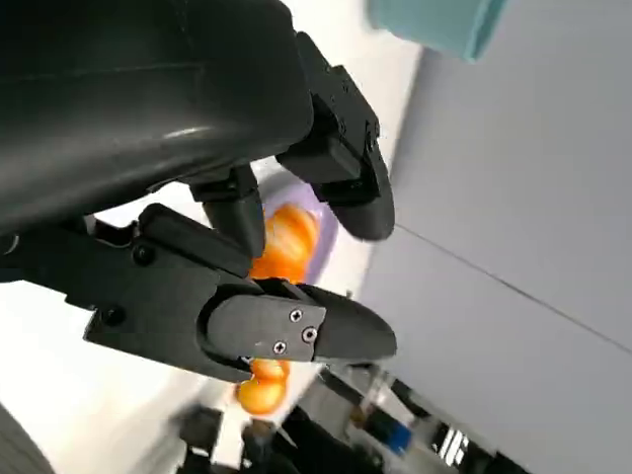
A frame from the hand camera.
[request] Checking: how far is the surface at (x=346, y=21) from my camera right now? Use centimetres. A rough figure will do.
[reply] 31 cm
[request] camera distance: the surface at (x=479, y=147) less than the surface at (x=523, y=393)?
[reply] yes
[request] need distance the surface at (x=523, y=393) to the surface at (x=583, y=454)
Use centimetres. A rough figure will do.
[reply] 12 cm
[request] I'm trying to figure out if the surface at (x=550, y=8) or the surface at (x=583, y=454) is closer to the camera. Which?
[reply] the surface at (x=550, y=8)
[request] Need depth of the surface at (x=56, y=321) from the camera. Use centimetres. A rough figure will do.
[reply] 21 cm
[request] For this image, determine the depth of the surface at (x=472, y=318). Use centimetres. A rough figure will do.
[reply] 60 cm
